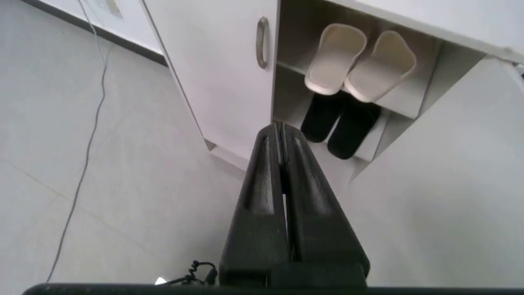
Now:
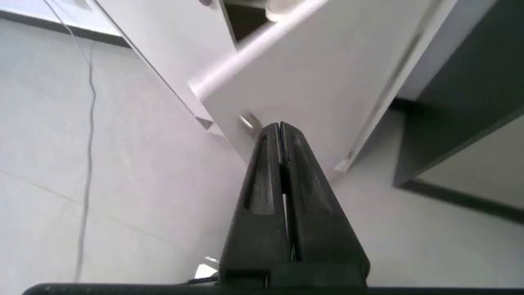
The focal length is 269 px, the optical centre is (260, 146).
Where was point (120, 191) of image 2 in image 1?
[113, 194]
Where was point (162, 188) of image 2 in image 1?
[156, 198]
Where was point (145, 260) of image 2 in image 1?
[125, 268]
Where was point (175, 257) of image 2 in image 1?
[157, 270]
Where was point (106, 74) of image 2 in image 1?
[120, 79]
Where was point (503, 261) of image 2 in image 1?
out of view
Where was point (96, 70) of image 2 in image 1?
[110, 72]
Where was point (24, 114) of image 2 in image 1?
[27, 100]
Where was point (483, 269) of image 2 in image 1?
out of view
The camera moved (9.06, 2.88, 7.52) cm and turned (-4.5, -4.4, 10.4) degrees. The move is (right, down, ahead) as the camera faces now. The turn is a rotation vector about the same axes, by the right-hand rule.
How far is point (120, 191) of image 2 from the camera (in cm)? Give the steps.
Same point in image 1: (113, 194)
Lens distortion: small
Without the rotation = (113, 194) rotated by (4.5, 4.4, -10.4) degrees = (149, 194)
Shift in x = 149 - 120 = 29 px
Pixels from centre = 149 - 260 = -111 px
Depth = (focal length * move right - pixels from centre * move ahead) / shift = (269 * 9.06 - (-111) * 7.52) / 29 = (2437.14 - (-834.72)) / 29 = 3271.86 / 29 = 112.8 cm
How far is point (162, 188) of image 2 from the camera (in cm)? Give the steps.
Same point in image 1: (156, 198)
Lens distortion: small
Without the rotation = (156, 198) rotated by (4.5, 4.4, -10.4) degrees = (189, 191)
Shift in x = 189 - 162 = 27 px
Pixels from centre = 189 - 260 = -71 px
Depth = (focal length * move right - pixels from centre * move ahead) / shift = (269 * 9.06 - (-71) * 7.52) / 27 = (2437.14 - (-533.92)) / 27 = 2971.06 / 27 = 110.0 cm
